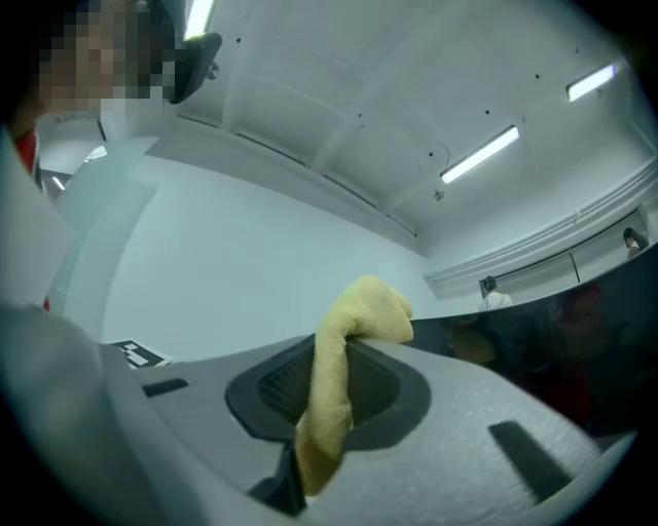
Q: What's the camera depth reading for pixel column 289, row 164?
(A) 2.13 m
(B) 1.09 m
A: (A)
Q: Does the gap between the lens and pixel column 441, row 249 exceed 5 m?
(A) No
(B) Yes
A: (A)
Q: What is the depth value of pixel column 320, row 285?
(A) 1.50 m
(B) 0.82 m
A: (A)
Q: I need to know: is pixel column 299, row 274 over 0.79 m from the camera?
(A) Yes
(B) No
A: (A)
